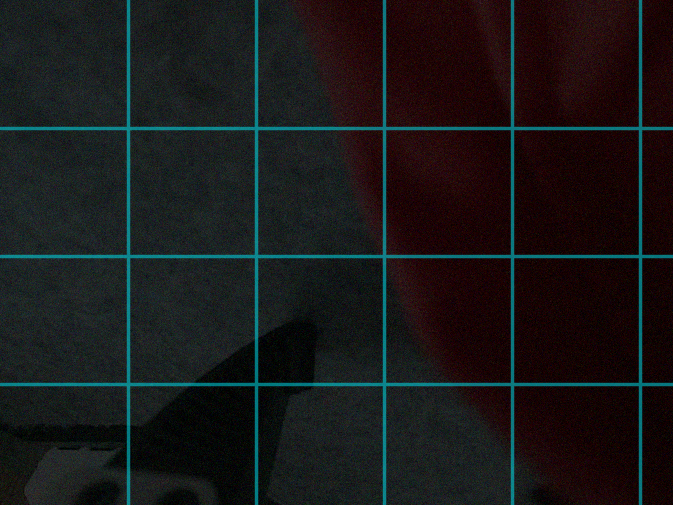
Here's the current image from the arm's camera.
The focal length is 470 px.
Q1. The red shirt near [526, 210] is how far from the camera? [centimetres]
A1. Approx. 6.4 centimeters

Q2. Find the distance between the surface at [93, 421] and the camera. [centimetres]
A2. Approx. 16.0 centimeters

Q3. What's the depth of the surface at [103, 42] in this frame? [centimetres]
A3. Approx. 6.8 centimeters

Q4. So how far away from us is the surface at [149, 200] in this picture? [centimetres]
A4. Approx. 8.7 centimeters

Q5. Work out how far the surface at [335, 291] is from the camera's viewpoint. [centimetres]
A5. Approx. 9.6 centimeters

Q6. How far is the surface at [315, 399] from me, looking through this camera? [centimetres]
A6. Approx. 12.6 centimeters

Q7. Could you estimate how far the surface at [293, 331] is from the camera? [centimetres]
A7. Approx. 10.0 centimeters

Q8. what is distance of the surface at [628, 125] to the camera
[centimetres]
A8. Approx. 5.6 centimeters

